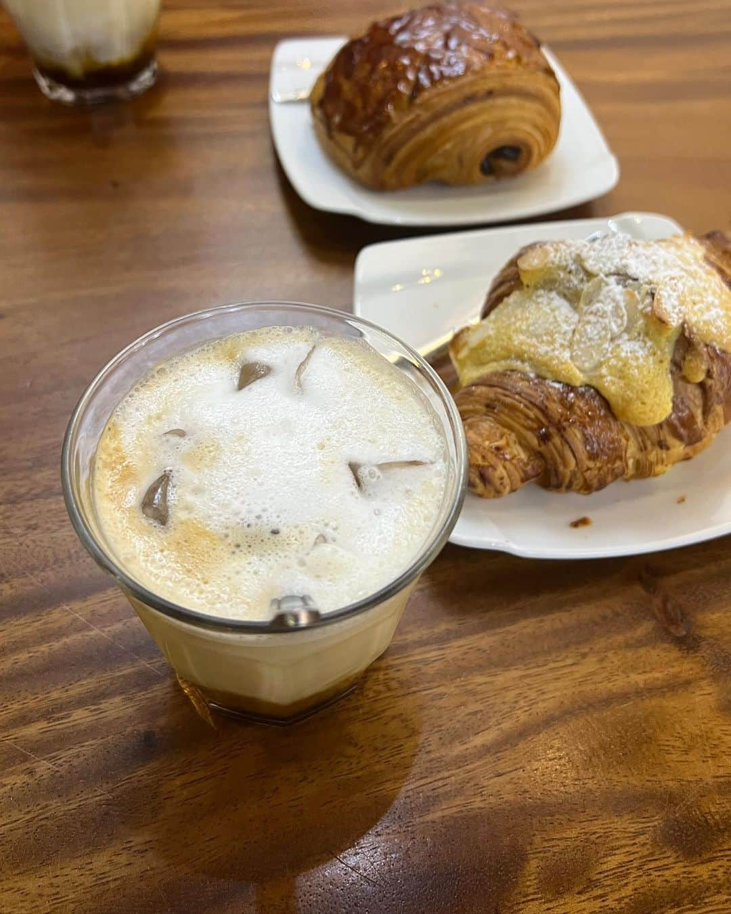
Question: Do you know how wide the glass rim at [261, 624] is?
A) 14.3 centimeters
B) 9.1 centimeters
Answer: B

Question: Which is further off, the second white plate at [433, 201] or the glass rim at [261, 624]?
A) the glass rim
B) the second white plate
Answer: B

